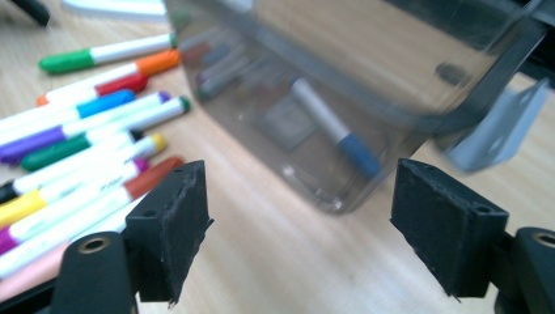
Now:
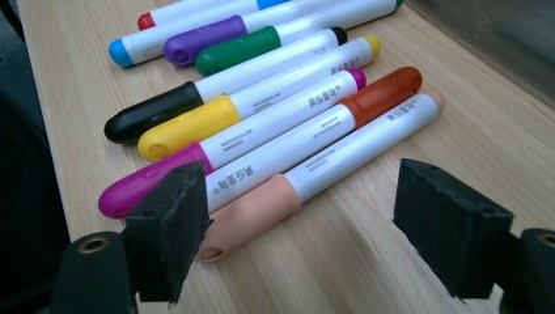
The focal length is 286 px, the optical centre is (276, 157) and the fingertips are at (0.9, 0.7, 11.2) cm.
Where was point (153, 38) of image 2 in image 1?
out of view
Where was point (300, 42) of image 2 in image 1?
[104, 142]
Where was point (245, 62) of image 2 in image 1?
[59, 160]
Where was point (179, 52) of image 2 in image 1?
[9, 157]
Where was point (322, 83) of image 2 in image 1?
[116, 171]
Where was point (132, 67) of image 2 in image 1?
out of view
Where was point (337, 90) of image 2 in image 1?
[123, 176]
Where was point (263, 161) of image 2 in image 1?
[56, 234]
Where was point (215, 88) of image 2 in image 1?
[32, 182]
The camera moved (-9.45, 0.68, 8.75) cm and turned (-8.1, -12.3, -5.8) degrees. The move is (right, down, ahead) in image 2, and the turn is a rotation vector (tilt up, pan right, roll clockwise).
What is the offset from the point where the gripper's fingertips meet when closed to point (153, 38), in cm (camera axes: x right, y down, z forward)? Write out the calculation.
Match in image 1: out of view, so can't triangulate
Depth ~ 15.9 cm
Right of the camera = (x - centre x) * depth / focal length = (153 - 276) * 15.9 / 286 = -6.8 cm
Down from the camera = (y - centre y) * depth / focal length = (38 - 157) * 15.9 / 286 = -6.6 cm
From the fingertips = (right, down, depth) - fingertips = (-6.8, -6.6, 15.9) - (0.9, 0.7, 11.2) = (-7.7, -7.3, 4.7) cm
Between the fingers? no
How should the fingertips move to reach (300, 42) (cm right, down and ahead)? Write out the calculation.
Match in image 1: (104, 142)
Lens distortion: small
Corrected for the turn = (104, 142) rotated by (8.1, 12.3, 5.8) degrees = (181, 91)
Disparity in x = 181 - 300 = -119 px
Pixels from centre = 181 - 276 = -95 px
Depth = (focal length * move right - pixels from centre * move ahead) / disparity = (286 * (-9.45) - (-95) * 8.75) / (-119) = (-2702.7 - (-831.25)) / (-119) = -1871.45 / (-119) = 15.7 cm
Right of the camera = (x - centre x) * depth / focal length = (300 - 276) * 15.7 / 286 = 1.3 cm
Down from the camera = (y - centre y) * depth / focal length = (42 - 157) * 15.7 / 286 = -6.3 cm
From the fingertips = (right, down, depth) - fingertips = (1.3, -6.3, 15.7) - (0.9, 0.7, 11.2) = (0.4, -7.0, 4.5) cm
Between the fingers? no
